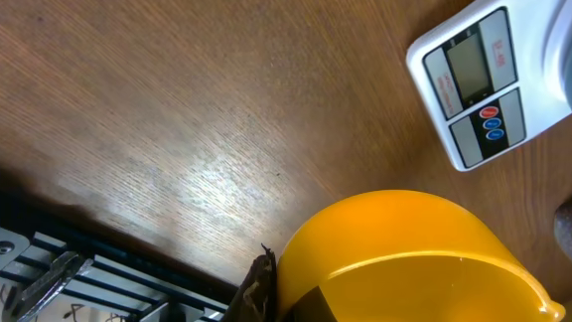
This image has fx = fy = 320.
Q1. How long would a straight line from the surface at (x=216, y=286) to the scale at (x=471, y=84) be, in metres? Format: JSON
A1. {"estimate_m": 0.295}

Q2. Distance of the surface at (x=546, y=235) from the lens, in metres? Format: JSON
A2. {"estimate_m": 0.476}

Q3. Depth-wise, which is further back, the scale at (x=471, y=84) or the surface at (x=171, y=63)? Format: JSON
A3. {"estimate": "scale at (x=471, y=84)"}

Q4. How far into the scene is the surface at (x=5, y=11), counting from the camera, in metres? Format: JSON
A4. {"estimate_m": 0.151}

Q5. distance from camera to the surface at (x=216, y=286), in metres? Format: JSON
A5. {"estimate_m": 0.334}

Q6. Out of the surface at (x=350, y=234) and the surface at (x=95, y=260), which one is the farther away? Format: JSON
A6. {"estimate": "surface at (x=95, y=260)"}

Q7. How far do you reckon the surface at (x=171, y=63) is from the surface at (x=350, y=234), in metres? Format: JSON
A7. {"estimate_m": 0.153}

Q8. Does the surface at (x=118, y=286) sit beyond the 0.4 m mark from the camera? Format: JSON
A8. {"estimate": false}

